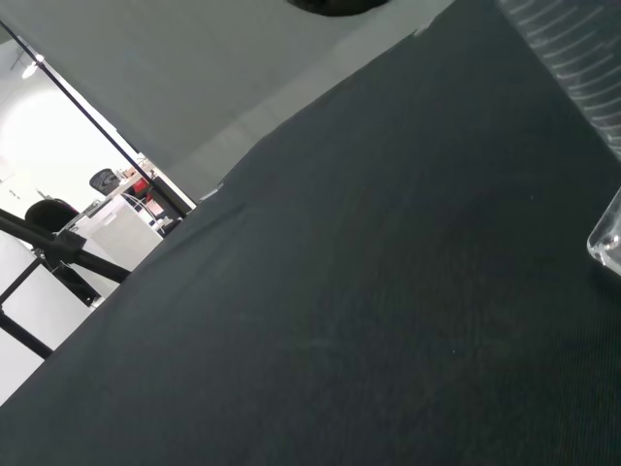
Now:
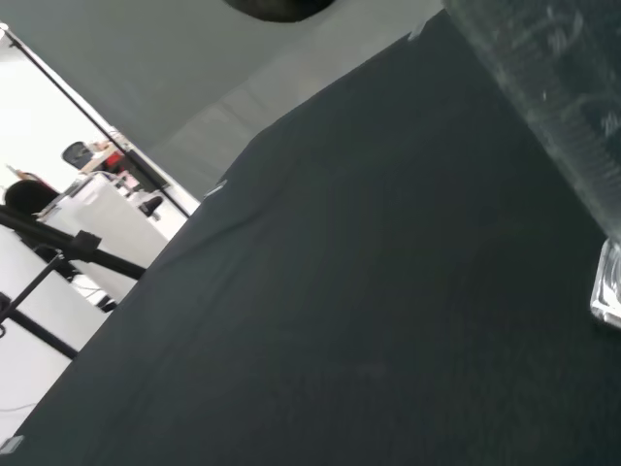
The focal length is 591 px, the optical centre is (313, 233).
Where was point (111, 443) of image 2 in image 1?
[48, 444]
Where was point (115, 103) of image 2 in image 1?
[134, 121]
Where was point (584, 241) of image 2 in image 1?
[588, 179]
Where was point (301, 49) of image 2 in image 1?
[319, 68]
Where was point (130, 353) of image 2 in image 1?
[93, 352]
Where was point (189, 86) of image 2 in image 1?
[207, 105]
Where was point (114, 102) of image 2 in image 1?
[133, 120]
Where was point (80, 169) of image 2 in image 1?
[106, 195]
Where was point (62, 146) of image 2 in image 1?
[91, 171]
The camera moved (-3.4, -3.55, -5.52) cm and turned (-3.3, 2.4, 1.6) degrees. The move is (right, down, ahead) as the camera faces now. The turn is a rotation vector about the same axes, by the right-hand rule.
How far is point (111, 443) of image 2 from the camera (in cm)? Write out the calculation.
Match in image 1: (48, 444)
Lens distortion: small
Without the rotation = (48, 444) rotated by (3.3, -2.4, -1.6) degrees = (29, 418)
Shift in x = 29 - 111 = -82 px
Pixels from centre = 29 - 313 = -284 px
Depth = (focal length × move right - pixels from centre × move ahead) / shift = (591 × (-3.4) - (-284) × (-5.52)) / (-82) = (-2009.4 - 1567.68) / (-82) = -3577.08 / (-82) = 43.6 cm
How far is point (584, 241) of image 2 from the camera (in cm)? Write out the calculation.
Match in image 1: (588, 179)
Lens distortion: small
Without the rotation = (588, 179) rotated by (3.3, -2.4, -1.6) degrees = (558, 139)
Shift in y = 139 - 241 = -102 px
Pixels from centre = 139 - 233 = -94 px
Depth = (focal length × move down - pixels from centre × move ahead) / shift = (591 × (-3.55) - (-94) × (-5.52)) / (-102) = (-2098.05 - 518.88) / (-102) = -2616.93 / (-102) = 25.7 cm
